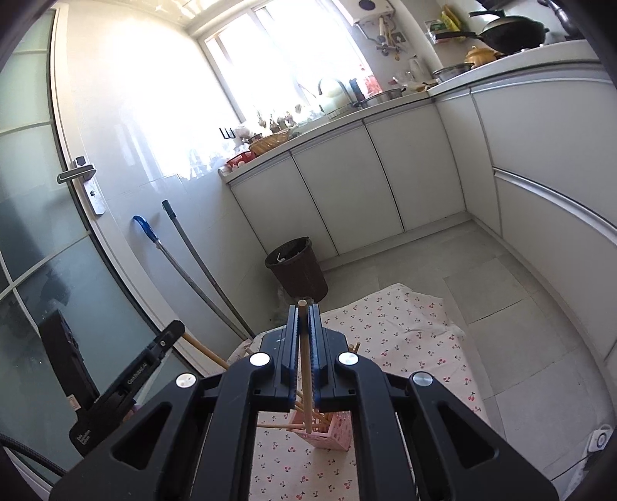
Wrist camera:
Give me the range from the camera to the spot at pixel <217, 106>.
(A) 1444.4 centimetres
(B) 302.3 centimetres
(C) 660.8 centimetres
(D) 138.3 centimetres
(D)
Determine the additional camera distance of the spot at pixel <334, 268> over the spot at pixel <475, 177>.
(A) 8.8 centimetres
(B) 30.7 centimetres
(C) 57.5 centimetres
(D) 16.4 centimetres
(C)
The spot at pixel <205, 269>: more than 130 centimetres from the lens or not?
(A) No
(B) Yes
(A)
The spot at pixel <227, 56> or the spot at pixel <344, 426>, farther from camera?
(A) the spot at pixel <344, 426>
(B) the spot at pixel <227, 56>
(B)
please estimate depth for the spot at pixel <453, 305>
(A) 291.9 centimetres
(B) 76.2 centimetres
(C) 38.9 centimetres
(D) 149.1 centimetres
(B)
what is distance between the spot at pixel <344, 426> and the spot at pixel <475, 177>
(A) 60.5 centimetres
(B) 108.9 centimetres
(B)
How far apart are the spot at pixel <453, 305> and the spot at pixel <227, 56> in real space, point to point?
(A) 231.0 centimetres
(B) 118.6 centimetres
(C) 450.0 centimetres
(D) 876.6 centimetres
(A)
